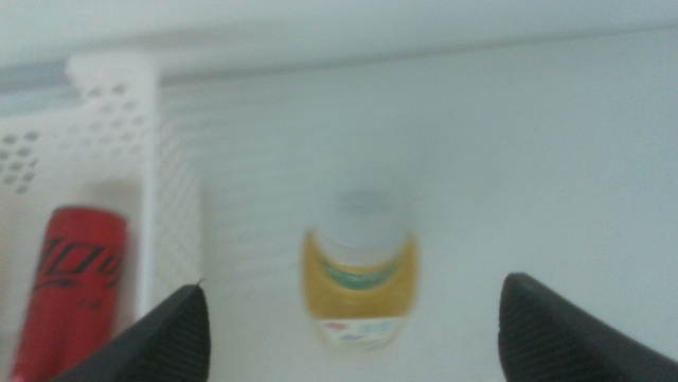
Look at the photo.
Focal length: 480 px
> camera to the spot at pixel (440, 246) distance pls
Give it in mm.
Looks like 378 mm.
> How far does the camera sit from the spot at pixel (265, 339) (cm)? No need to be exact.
Close to 36 cm.
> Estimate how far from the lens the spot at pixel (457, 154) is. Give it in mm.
Depth: 411 mm.
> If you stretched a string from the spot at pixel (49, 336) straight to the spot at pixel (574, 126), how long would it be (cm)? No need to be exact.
Best guess: 42 cm.
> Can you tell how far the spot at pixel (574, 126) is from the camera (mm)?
Depth: 416 mm.
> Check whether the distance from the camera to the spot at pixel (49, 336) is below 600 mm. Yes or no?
yes
